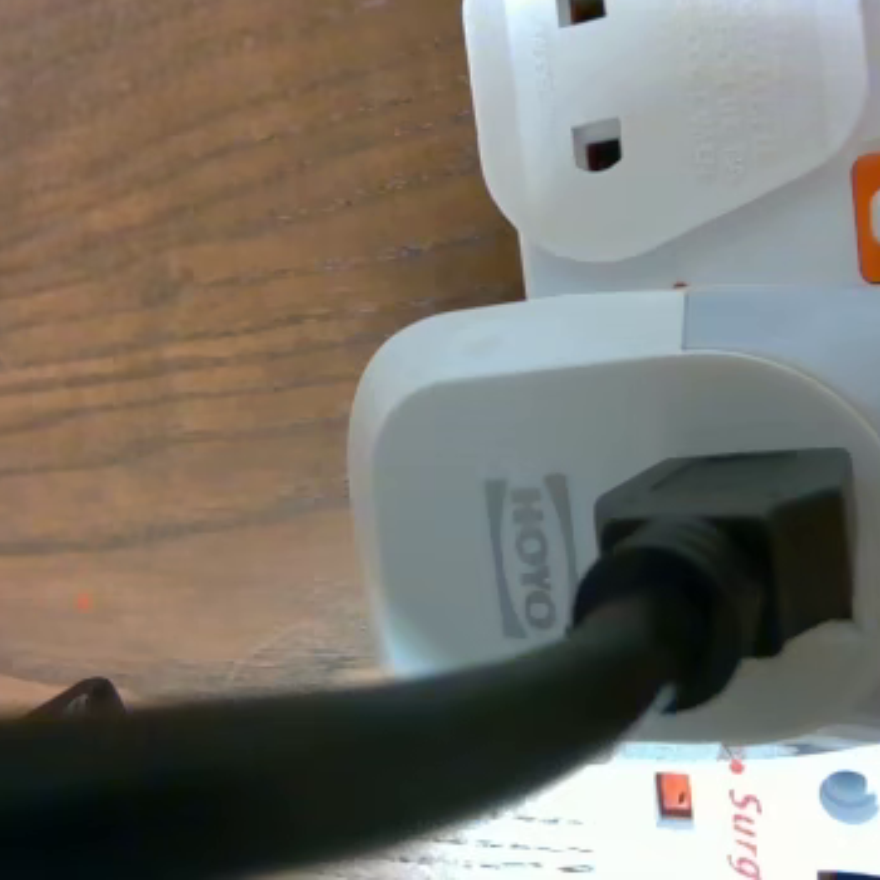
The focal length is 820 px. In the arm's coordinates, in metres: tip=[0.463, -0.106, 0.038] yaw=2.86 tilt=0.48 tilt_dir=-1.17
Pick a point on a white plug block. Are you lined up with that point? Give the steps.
White plug block: at (670, 84)
Spot straight below the gripper: (596, 607)
Offset right in the image ~ 0.015 m
Offset up in the image ~ 0.076 m
Image right, in the arm's axes = (cos(yaw), sin(yaw)) = (cos(2.86), sin(2.86)) = (-0.961, 0.278)
Image up, in the arm's axes = (-sin(yaw), cos(yaw)) = (-0.278, -0.961)
Move = offset right * image right + offset up * image up = 0.015 * (-0.961, 0.278) + 0.076 * (-0.278, -0.961) = (-0.036, -0.069) m
Target = tip + move = (0.463, -0.106) + (-0.036, -0.069) = (0.427, -0.175) m
Length of the move = sqrt((-0.036)**2 + (-0.069)**2) = 0.078 m
Lined up (within 0.02 m)? 0.078 >= 0.02, so no
